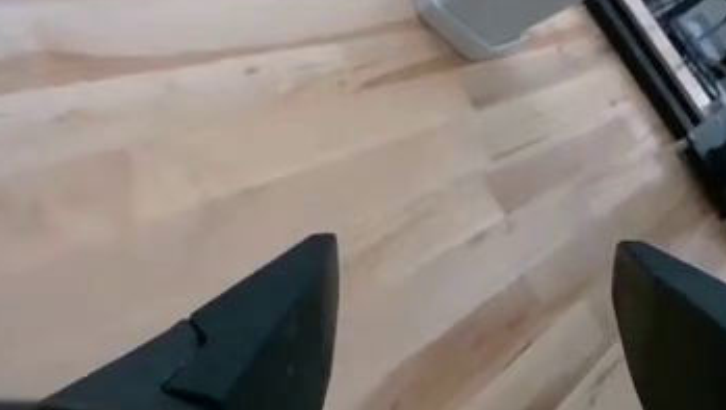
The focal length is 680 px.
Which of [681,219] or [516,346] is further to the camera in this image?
[681,219]

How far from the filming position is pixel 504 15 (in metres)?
0.56

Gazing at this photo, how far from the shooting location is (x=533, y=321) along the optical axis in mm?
497

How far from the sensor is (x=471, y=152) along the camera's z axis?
0.55 meters

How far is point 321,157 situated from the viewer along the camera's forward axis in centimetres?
45.3

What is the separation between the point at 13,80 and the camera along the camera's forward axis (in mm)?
357

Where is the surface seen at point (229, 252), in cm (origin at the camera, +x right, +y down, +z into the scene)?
(-7.2, 2.6, 38.3)

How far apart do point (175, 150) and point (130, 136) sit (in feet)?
0.08

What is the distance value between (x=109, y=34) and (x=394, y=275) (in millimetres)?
227

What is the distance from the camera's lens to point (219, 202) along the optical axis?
1.293 ft

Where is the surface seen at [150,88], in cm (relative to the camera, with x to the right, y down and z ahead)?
(-12.3, -6.8, 40.2)

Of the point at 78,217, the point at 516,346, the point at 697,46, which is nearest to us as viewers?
the point at 78,217

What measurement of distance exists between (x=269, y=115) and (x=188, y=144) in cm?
6.4

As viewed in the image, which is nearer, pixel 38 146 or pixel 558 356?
pixel 38 146

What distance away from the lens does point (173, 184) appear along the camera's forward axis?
1.255 ft

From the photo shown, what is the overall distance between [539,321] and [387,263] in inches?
5.45

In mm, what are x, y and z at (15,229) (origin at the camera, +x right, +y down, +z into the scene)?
(-159, 11, 326)

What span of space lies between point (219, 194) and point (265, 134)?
5.8 cm

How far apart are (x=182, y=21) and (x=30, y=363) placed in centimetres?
22.8

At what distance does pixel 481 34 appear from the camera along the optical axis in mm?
585

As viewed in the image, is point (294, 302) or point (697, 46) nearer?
point (294, 302)

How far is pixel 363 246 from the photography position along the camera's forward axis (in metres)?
0.44

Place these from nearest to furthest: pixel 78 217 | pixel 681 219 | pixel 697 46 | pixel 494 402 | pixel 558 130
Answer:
pixel 78 217 < pixel 494 402 < pixel 558 130 < pixel 681 219 < pixel 697 46
